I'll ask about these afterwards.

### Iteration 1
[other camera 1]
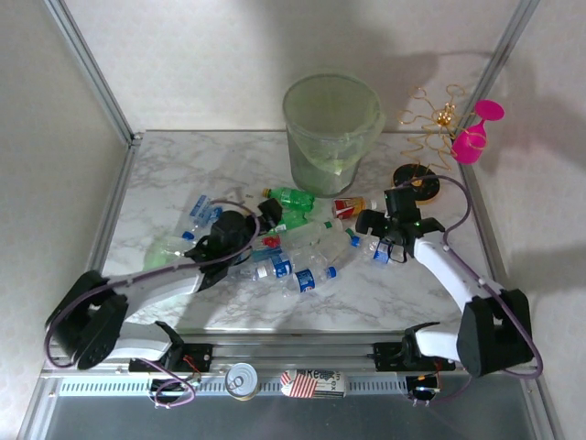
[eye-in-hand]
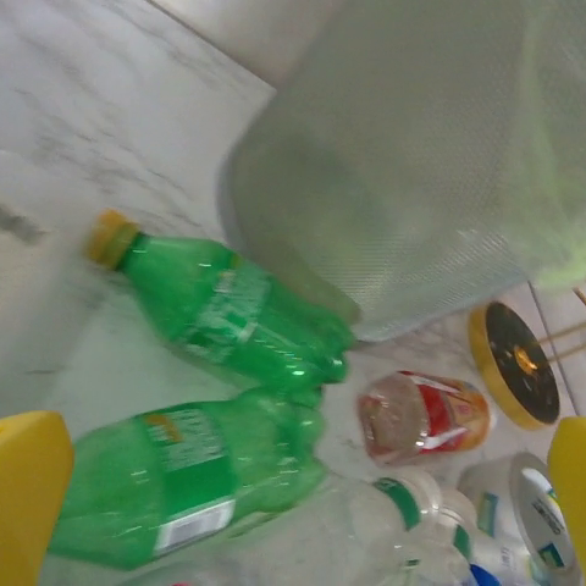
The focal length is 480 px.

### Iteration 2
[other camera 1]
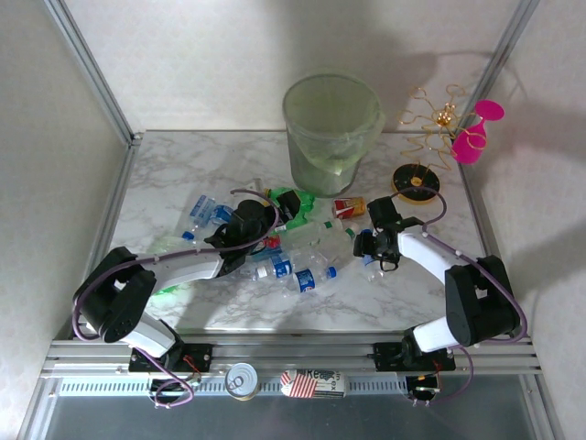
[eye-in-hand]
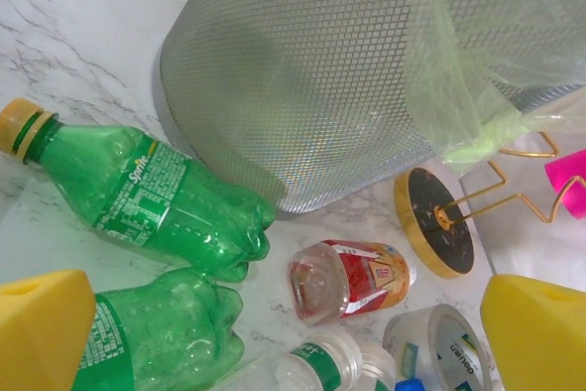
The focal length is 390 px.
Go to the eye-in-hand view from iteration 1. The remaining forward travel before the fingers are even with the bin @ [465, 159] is 166 mm.
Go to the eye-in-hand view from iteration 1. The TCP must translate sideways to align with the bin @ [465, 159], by 74 mm to the right.
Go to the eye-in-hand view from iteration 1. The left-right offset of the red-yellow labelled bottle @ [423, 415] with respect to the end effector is 74 mm to the right.
